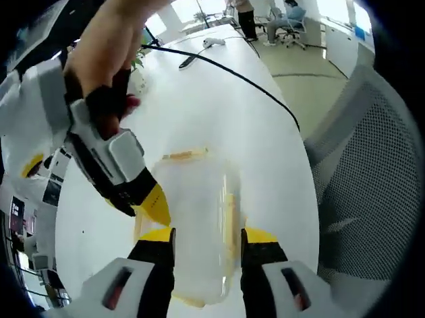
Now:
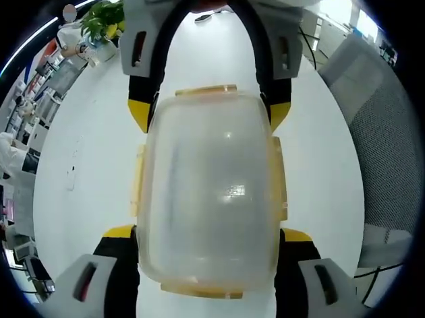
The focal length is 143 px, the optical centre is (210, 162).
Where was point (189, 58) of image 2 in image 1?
[152, 145]
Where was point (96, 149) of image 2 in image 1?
[97, 226]
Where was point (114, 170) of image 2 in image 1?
[108, 249]
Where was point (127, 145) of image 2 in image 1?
[113, 235]
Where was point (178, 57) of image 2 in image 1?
[146, 142]
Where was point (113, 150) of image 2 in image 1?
[106, 234]
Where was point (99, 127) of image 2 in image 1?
[97, 207]
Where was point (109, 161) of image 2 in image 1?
[104, 241]
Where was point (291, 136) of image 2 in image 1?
[218, 264]
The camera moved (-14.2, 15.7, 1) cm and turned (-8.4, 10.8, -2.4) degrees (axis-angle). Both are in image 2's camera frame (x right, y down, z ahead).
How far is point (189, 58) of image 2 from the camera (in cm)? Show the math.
Same point in image 1: (152, 145)
Lens distortion: too large to triangulate
Depth ≈ 27.3 cm
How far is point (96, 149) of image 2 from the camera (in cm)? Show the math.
Same point in image 1: (97, 226)
Lens distortion: too large to triangulate
Depth ≈ 22.9 cm
